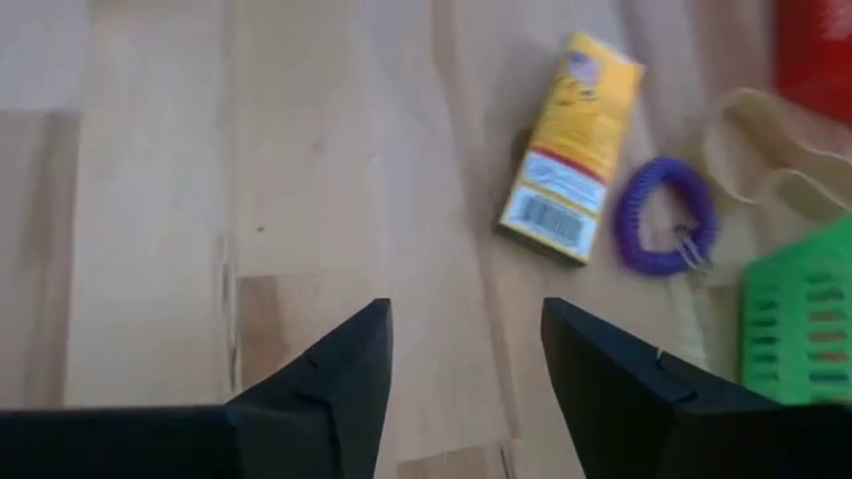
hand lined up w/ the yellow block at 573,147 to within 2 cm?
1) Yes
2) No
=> 2
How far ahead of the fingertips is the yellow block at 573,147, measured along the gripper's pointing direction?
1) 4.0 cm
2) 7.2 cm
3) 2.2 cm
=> 2
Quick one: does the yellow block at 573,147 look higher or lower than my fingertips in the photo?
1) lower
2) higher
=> 2
